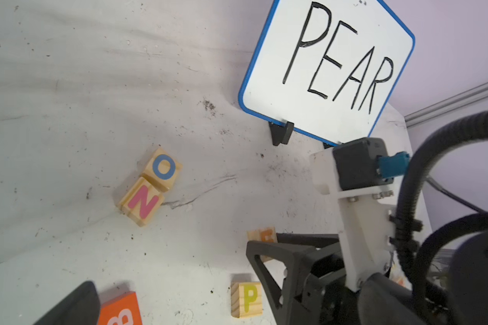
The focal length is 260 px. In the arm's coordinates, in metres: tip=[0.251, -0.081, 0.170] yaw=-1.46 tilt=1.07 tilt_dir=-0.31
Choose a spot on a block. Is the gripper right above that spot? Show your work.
Block: at (119, 323)
Spot straight below the gripper: (115, 290)
Offset right in the picture ≈ 0.003 m
Offset up in the picture ≈ -0.020 m
Picture right, in the arm's axes = (cos(yaw), sin(yaw)) = (cos(-1.46), sin(-1.46)) = (0.111, -0.994)
Picture up, in the arm's axes = (-sin(yaw), cos(yaw)) = (0.994, 0.111)
Move = offset right * picture right + offset up * picture up = 0.003 * (0.111, -0.994) + (-0.020) * (0.994, 0.111) = (-0.020, -0.005) m
Goal = tip + move = (0.251, -0.081) + (-0.020, -0.005) = (0.231, -0.086) m
Length of the move = sqrt((-0.020)^2 + (-0.005)^2) = 0.021 m
Lined up (within 0.02 m)? 0.021 >= 0.02, so no
